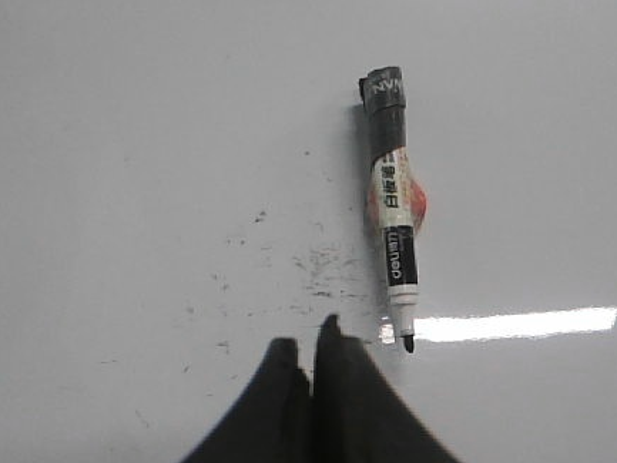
**Question:** How far off is the marker seen at (x=392, y=201) from whoever took this picture, in inches?
**Answer:** ~12.8 inches.

**Question:** What distance separates point (x=173, y=71) from the camera, in inches?
**Answer:** ~14.6 inches.

**Question:** Based on this photo, what's the distance between point (x=476, y=104) and the marker seen at (x=392, y=201), in inches?
**Answer:** ~3.1 inches.

**Question:** How far is point (x=123, y=361) from me, looking through this camera, in inches?
**Answer:** ~13.5 inches.

**Question:** Please report the distance between the lens and point (x=502, y=188). Report lengths in inches.
**Answer:** ~13.9 inches.

**Question:** what depth is point (x=241, y=194) at
Report lengths in inches.
**Answer:** ~14.1 inches.

**Question:** Along the viewing direction, how far away is point (x=587, y=116), in inches?
**Answer:** ~14.1 inches.

